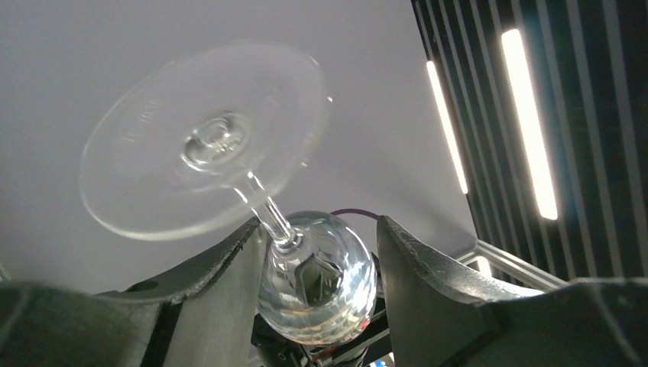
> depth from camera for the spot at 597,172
Approximately 175.8cm.
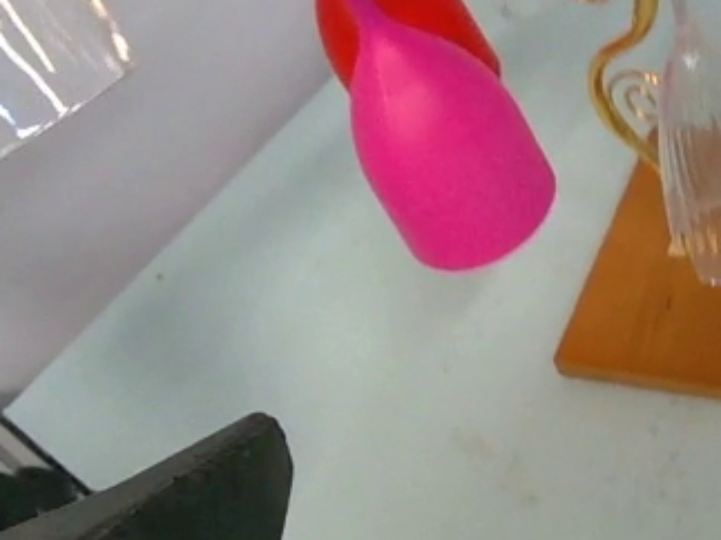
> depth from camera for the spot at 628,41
Approximately 48.9cm.
